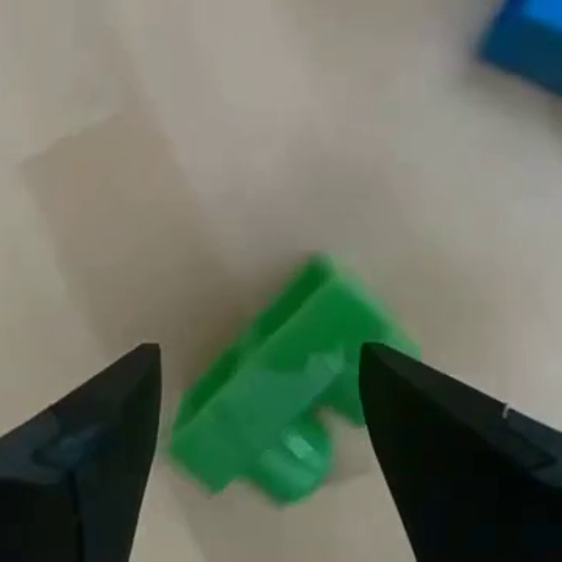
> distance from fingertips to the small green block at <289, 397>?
~0.018 m
